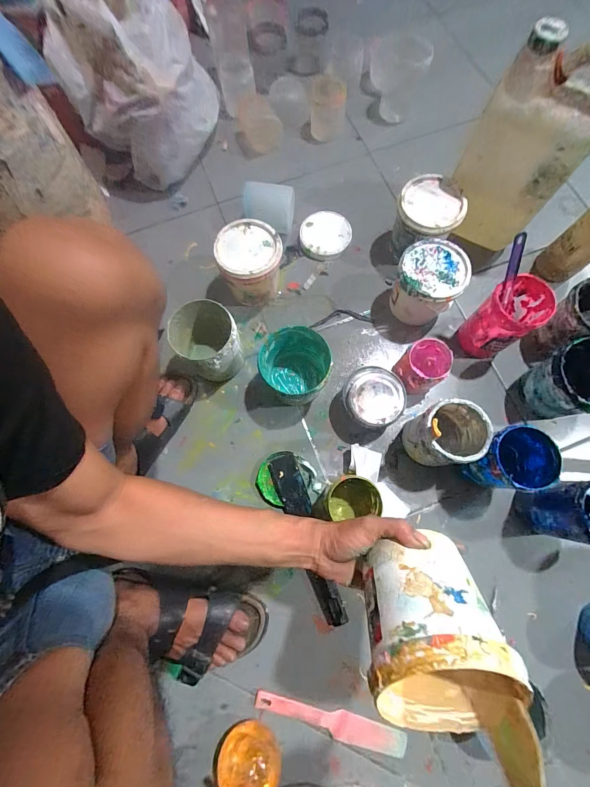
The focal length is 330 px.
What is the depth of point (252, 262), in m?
0.615
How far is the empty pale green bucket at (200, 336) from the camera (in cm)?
63.3
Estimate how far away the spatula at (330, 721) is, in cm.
52.3
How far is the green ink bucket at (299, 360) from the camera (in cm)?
61.3
